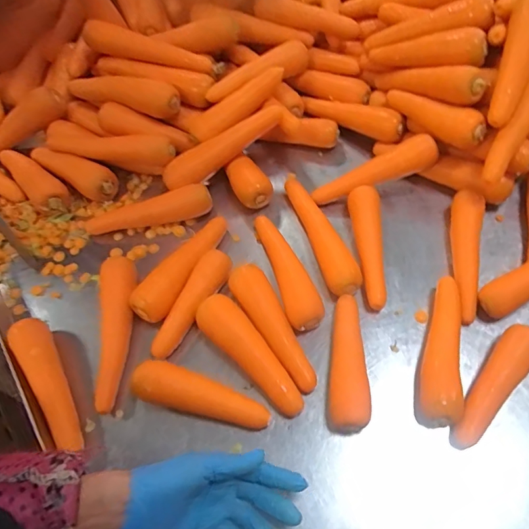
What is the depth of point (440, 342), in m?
0.515
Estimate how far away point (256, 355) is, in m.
0.507
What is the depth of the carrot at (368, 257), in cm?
60.9
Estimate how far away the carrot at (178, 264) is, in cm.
59.9
